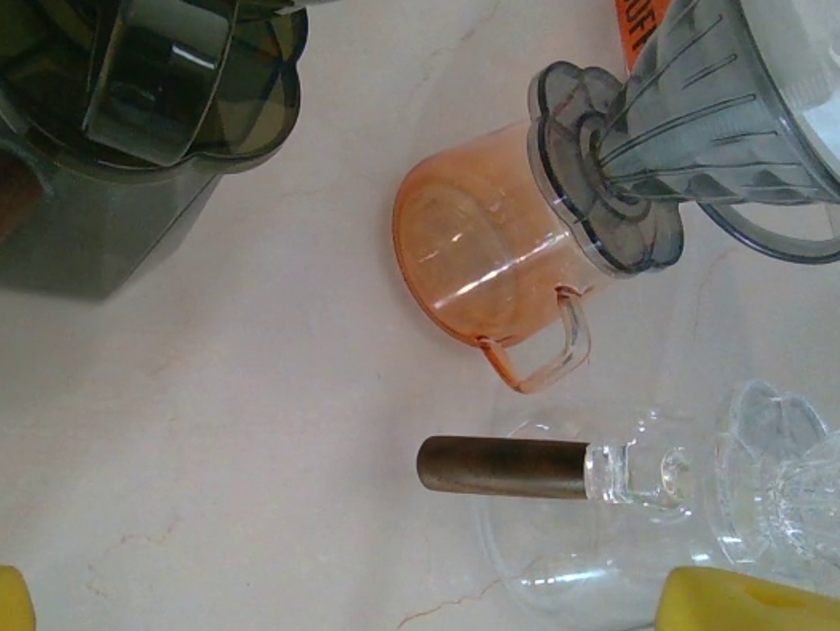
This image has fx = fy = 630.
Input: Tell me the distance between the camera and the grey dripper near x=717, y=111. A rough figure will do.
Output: 188 mm.
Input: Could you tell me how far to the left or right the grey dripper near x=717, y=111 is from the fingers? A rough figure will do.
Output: 114 mm to the right.
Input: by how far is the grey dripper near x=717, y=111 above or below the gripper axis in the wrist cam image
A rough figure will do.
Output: 60 mm up.
